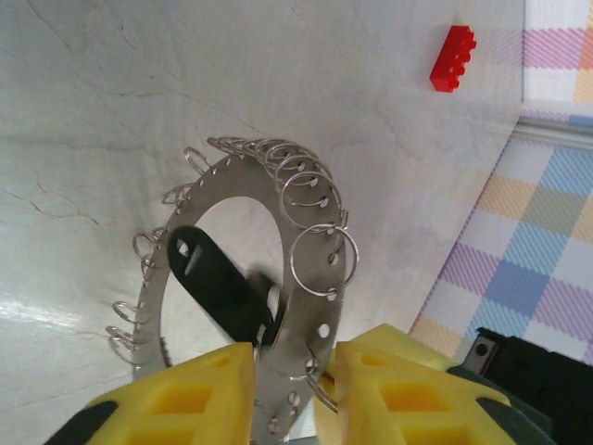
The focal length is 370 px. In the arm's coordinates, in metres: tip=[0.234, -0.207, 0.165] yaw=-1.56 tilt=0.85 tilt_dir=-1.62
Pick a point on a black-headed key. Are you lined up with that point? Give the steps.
Black-headed key: pixel (218, 288)
Going straight down, the gripper lands at: (67, 202)
Offset right in the image: about 0.014 m
Offset up in the image: about -0.011 m
Image right, in the arm's axes = (cos(yaw), sin(yaw)) = (cos(-1.56), sin(-1.56)) = (0.011, -1.000)
Image up, in the arm's axes = (-sin(yaw), cos(yaw)) = (1.000, 0.011)
Move = offset right * image right + offset up * image up = 0.014 * (0.011, -1.000) + (-0.011) * (1.000, 0.011) = (-0.011, -0.014) m
Goal = tip + move = (0.234, -0.207) + (-0.011, -0.014) = (0.223, -0.221) m
Distance to move = sqrt((-0.011)^2 + (-0.014)^2) = 0.018 m
Lined up (within 0.02 m)? 0.018 < 0.02, so yes
